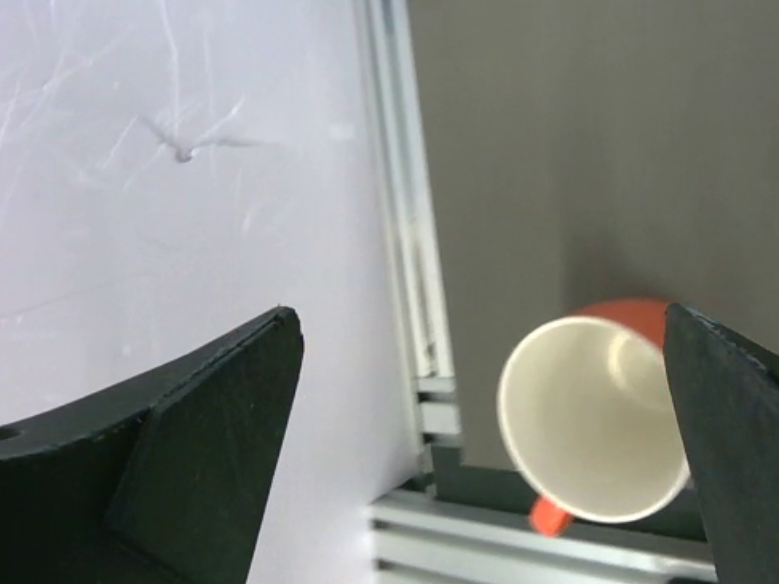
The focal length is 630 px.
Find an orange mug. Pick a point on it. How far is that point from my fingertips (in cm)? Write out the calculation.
Where the fingertips would meet: at (479, 320), depth ≈ 14.9 cm
Orange mug: at (589, 431), depth ≈ 28.7 cm
Ahead = object depth - fingertip depth = 28.7 - 14.9 = 13.8 cm
Right of the fingertips ≈ 5.2 cm
Down from the fingertips ≈ 6.9 cm
Straight-line distance = √(ahead² + right² + down²) = √(13.8² + 5.2² + 6.9²) = 16.3 cm
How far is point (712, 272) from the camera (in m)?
0.313
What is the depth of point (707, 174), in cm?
31.0
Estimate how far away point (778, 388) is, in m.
0.092
